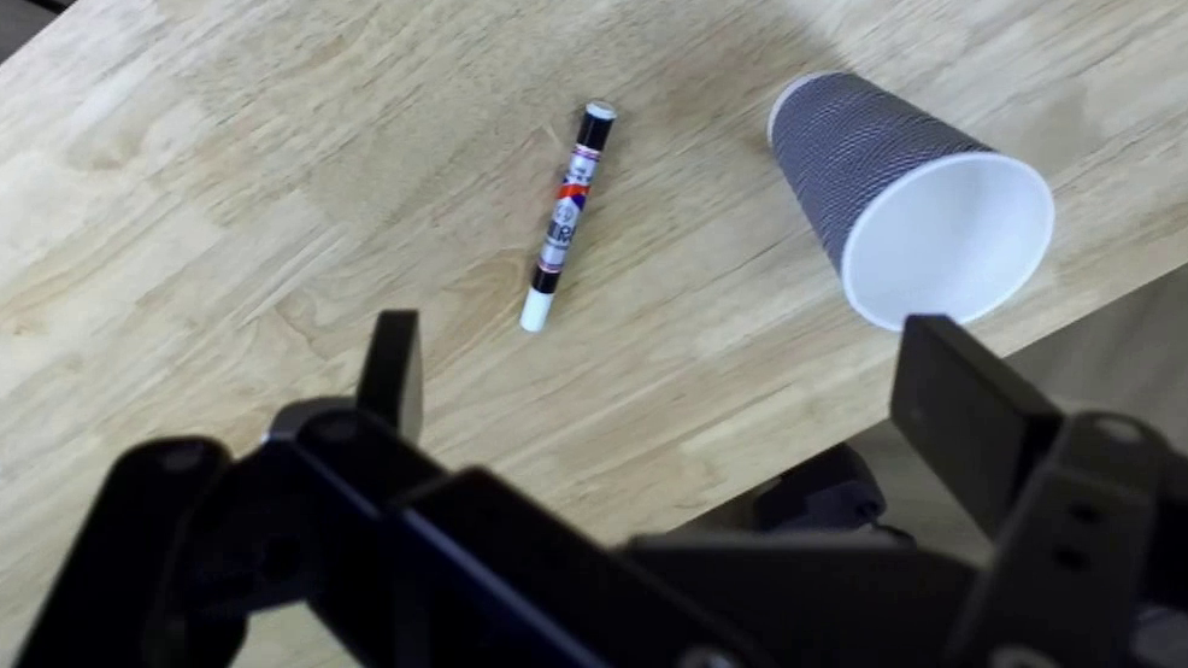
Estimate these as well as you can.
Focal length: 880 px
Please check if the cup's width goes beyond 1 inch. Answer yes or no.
Yes.
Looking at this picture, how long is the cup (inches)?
5.2
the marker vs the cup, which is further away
marker
